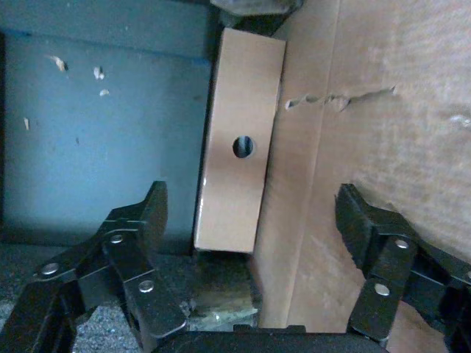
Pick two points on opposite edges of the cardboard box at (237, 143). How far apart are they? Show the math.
True size: about 18.4 cm
Opposite edges: (222, 250), (254, 35)
Apparent size = sqrt((254 - 222)^2 + (250 - 35)^2) = 217 px
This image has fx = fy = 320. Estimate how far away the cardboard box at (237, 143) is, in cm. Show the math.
Depth = focal length * true size / apparent size = 320 * 18.4 / 217 = 27.1 cm
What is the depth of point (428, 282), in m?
0.099
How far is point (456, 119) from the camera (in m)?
0.117
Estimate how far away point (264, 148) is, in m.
0.276
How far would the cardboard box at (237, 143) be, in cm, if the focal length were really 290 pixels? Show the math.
Depth = focal length * true size / apparent size = 290 * 18.4 / 217 = 24.6 cm
